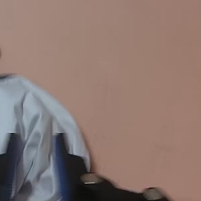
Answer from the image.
(1) What is the distance between the smooth pink sheet at pixel (138,54) and pixel (81,193), measured point to point?
Solution: 326 mm
(2) Estimate the extra distance from the camera to pixel (151,102) compared with pixel (33,106).
Solution: 130 mm
(3) Depth-wise, which is further back, the smooth pink sheet at pixel (138,54) or pixel (161,175)?
Solution: The smooth pink sheet at pixel (138,54)
(4) Of pixel (99,155) and pixel (126,29), which has the smaller depth?
Solution: Pixel (99,155)
(5) what depth is pixel (81,193) at
Solution: 79 mm
(6) Find the depth of pixel (10,42).
Solution: 384 mm
